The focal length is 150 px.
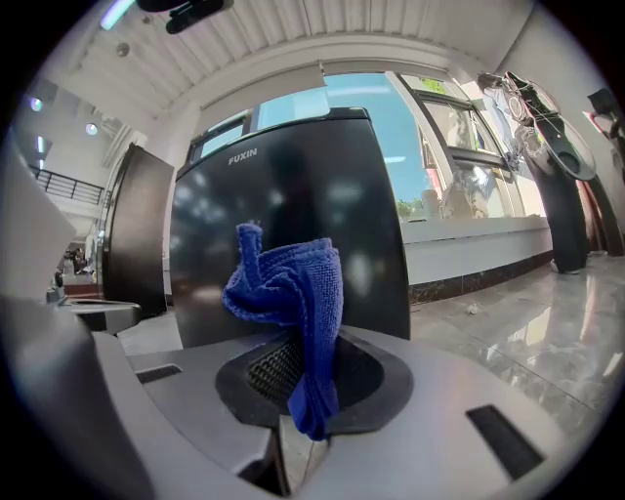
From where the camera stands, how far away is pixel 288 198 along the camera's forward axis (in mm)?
178

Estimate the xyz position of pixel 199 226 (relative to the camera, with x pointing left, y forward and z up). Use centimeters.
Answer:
(18.9, 20.1, 4.1)

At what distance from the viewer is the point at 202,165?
0.21 m

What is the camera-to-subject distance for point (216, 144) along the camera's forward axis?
1297 millimetres

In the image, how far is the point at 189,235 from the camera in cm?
20.6

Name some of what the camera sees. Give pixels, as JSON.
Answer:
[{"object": "blue cloth", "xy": [288, 284]}]

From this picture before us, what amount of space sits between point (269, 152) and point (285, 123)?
0.197ft

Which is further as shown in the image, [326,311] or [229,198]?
[229,198]

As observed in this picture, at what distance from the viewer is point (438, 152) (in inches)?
34.28

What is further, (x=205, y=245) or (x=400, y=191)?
(x=400, y=191)

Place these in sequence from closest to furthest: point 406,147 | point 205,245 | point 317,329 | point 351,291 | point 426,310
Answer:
point 317,329
point 351,291
point 205,245
point 426,310
point 406,147

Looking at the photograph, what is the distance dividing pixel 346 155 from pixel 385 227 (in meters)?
0.11

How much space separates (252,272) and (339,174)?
153 millimetres

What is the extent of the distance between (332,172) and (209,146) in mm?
2081

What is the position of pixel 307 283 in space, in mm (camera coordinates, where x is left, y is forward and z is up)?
(5, 86, -19)

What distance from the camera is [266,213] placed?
18.1 cm

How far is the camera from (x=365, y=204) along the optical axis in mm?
166

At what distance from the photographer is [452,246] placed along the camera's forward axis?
0.58 m
